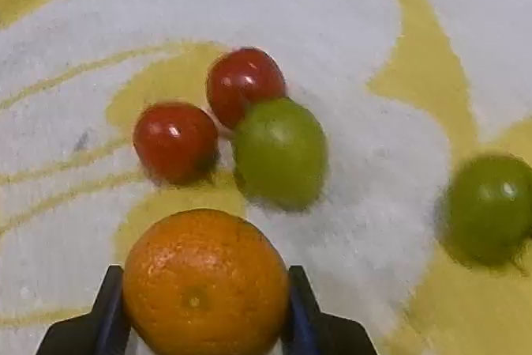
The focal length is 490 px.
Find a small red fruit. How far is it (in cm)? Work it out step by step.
Position in the image: (244, 77)
Endpoints: (209, 102), (275, 63)
Span in pixels = sqrt((275 - 209)^2 + (102 - 63)^2) = 77 px
True span ≈ 2.5 cm
Depth = focal length * true span / span in pixels = 490 * 2.5 / 77 = 15.9 cm
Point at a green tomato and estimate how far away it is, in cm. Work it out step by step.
Position in the image: (279, 138)
Endpoints: (276, 99), (285, 208)
Span in pixels = sqrt((285 - 276)^2 + (208 - 99)^2) = 109 px
True span ≈ 3.2 cm
Depth = focal length * true span / span in pixels = 490 * 3.2 / 109 = 14.4 cm
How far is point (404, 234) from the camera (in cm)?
13.3
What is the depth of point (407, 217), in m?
0.136
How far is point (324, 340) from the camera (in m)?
0.089
